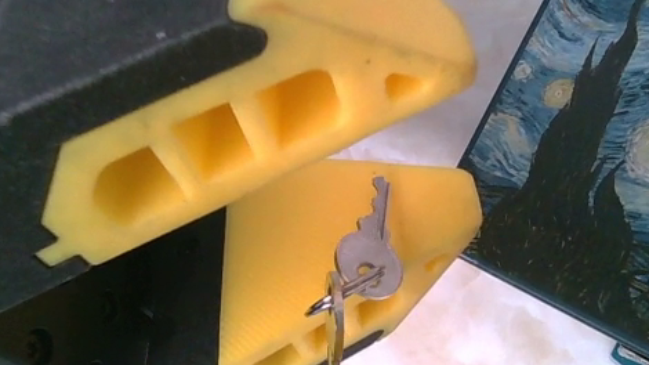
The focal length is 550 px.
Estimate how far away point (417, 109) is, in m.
0.08
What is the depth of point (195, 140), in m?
0.07
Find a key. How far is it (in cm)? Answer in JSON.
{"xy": [363, 252], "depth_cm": 10.8}
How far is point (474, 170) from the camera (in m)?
0.20
